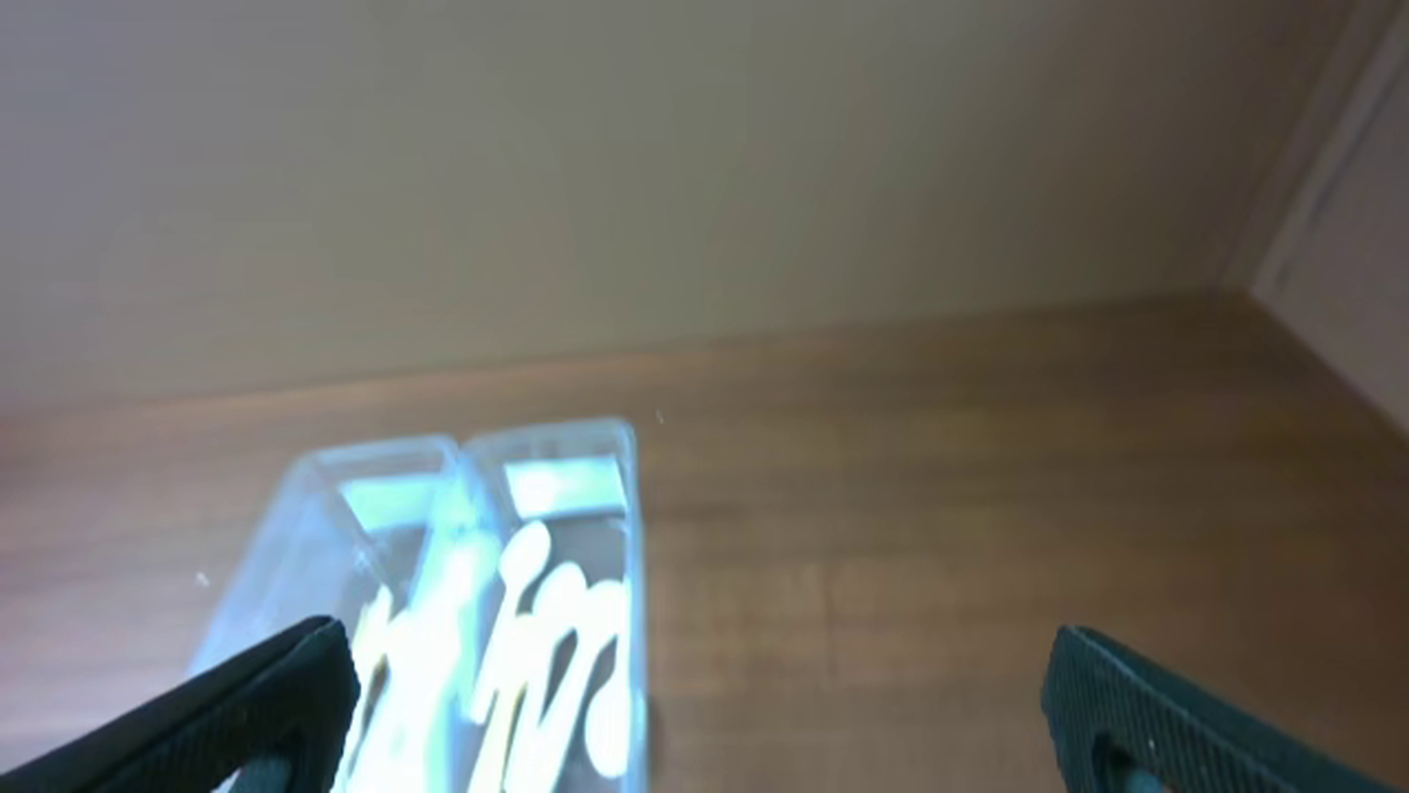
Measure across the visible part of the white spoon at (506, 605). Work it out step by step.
Physical size ≈ 15.8 cm
Edges: (466, 720), (536, 522)
Size in the image = √((536 − 466)² + (720 − 522)²) = 210 px
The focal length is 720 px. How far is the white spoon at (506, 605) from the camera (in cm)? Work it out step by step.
Distance = focal length × physical size / size in the image = 720 × 15.8 / 210 = 54.2 cm
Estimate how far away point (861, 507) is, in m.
0.571
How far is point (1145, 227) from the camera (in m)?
0.676
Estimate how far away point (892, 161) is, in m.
0.627
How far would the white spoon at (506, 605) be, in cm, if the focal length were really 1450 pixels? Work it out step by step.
Distance = focal length × physical size / size in the image = 1450 × 15.8 / 210 = 109.1 cm
